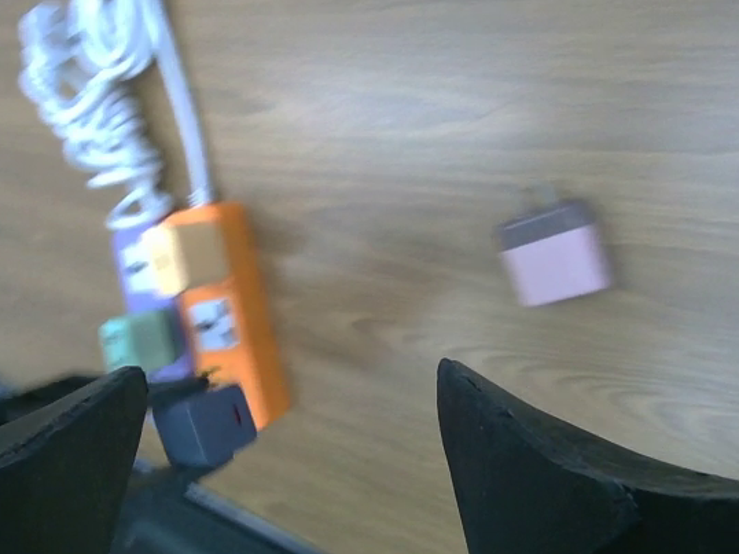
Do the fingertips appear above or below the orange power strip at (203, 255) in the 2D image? below
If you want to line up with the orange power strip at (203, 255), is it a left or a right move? left
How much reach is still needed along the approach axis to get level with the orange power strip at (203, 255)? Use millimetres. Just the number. 160
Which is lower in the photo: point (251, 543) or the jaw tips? point (251, 543)
